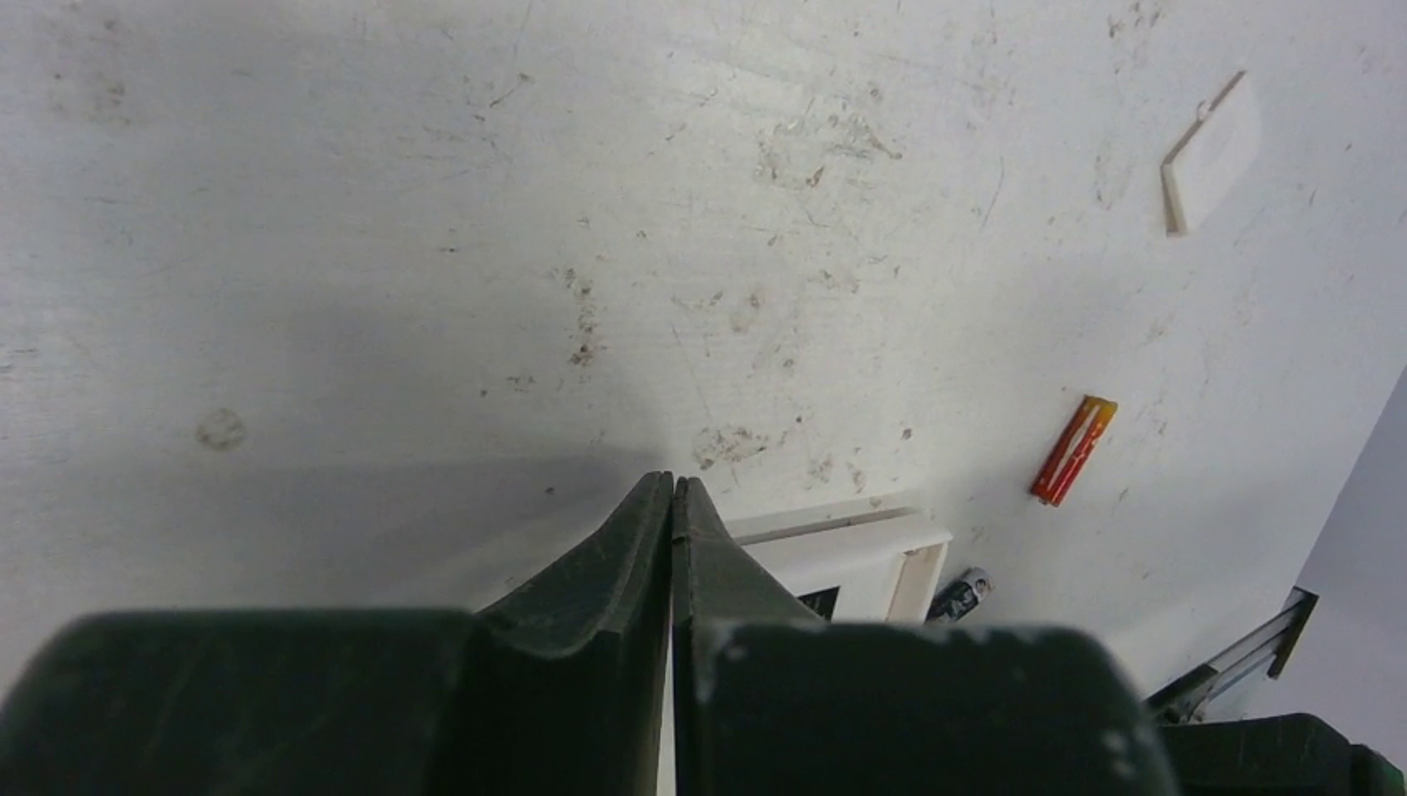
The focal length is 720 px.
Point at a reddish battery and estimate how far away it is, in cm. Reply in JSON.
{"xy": [1092, 418], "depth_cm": 25.9}
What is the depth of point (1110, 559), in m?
0.340
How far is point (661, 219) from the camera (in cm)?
13.8
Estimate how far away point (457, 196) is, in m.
0.115
